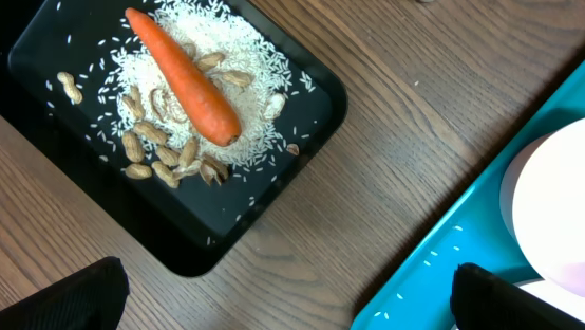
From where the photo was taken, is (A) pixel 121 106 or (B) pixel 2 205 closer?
(A) pixel 121 106

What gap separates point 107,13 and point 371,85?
22.6 cm

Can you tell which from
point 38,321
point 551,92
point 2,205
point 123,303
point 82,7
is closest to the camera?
point 38,321

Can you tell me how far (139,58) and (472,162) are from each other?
27.8 centimetres

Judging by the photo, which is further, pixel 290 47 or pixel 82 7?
pixel 82 7

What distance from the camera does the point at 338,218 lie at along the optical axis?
0.280 metres

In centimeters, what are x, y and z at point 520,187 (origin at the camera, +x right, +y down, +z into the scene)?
(14.3, 1.4, 21.6)

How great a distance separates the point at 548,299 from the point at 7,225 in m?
0.462

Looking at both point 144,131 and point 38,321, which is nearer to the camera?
point 38,321

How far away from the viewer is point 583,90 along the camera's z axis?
0.802ft

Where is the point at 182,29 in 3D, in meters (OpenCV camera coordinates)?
(-0.089, -0.109, 0.272)

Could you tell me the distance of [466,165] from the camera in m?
0.264

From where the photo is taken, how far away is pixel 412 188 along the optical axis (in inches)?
10.65

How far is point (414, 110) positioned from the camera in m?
0.264

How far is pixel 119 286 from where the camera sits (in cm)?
9.3

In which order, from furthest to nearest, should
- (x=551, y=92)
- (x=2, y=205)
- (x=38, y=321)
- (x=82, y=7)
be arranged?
(x=2, y=205) > (x=82, y=7) > (x=551, y=92) > (x=38, y=321)

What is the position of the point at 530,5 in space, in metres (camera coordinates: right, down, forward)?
(0.174, -0.116, 0.246)

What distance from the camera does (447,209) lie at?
0.883 ft

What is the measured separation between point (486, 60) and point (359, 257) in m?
0.180

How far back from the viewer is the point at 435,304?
27.6cm

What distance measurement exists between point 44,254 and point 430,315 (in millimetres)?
343

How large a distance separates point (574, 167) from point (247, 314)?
0.278 metres

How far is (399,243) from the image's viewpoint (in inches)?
10.88
